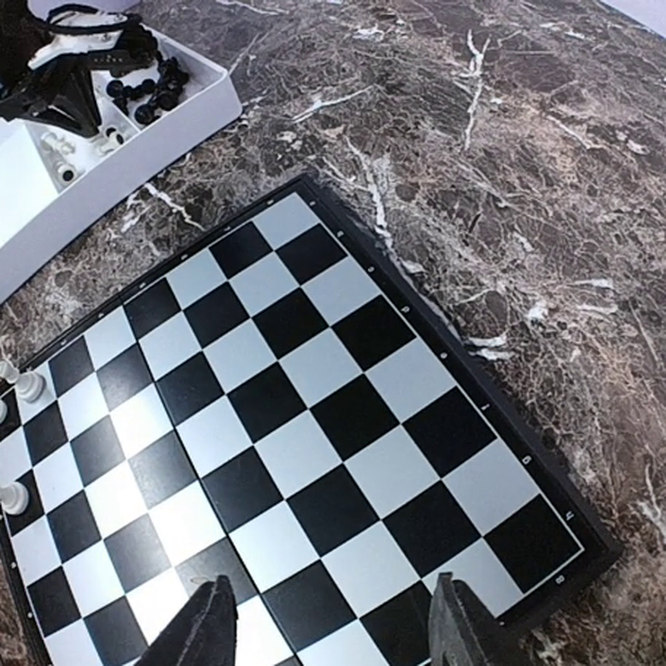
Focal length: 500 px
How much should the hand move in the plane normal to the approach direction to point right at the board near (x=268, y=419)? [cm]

To center the board near (x=268, y=419) on the tool axis, the gripper moves 3.1 cm to the left and 4.6 cm down.

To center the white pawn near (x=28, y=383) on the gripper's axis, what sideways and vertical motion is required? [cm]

Move the gripper 19.0 cm to the left and 4.9 cm down.

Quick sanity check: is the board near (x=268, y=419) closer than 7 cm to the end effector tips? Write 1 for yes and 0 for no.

0

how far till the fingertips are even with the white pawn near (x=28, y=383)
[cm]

Approx. 17.6 cm.

